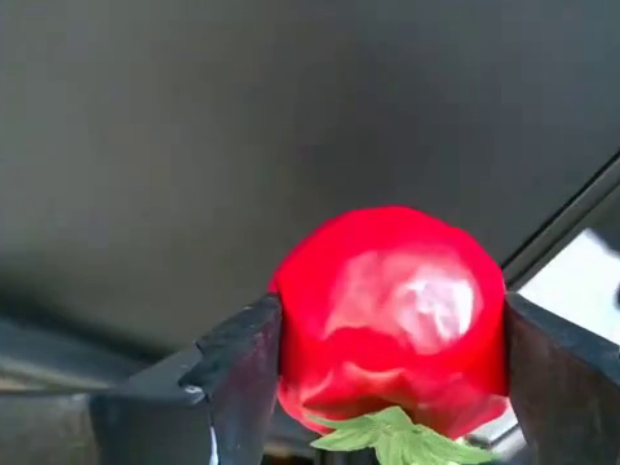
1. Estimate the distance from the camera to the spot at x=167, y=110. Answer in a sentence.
The range from the camera to the spot at x=167, y=110 is 15.0 centimeters.
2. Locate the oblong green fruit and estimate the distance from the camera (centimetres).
I'd need a view that shows the oblong green fruit, and this one doesn't.
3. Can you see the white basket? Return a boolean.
false
